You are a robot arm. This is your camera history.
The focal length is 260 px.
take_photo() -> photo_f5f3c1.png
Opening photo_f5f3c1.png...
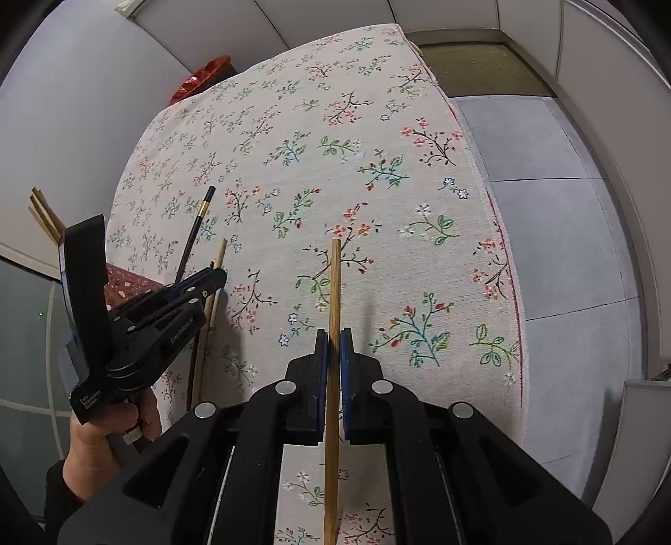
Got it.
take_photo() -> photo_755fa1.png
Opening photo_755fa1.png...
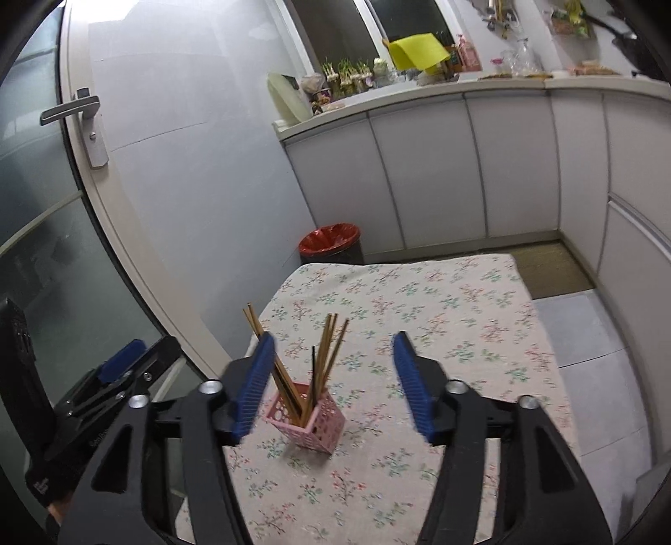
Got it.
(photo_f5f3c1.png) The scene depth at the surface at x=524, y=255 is 40.7 cm.
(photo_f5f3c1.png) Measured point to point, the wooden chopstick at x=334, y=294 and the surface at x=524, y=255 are 46.2 cm apart.
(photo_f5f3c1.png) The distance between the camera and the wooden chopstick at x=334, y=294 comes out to 13.3 cm.
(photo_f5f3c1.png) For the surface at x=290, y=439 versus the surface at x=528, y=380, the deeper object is the surface at x=528, y=380.
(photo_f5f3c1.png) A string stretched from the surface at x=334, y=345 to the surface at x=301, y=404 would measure 4.6 cm.
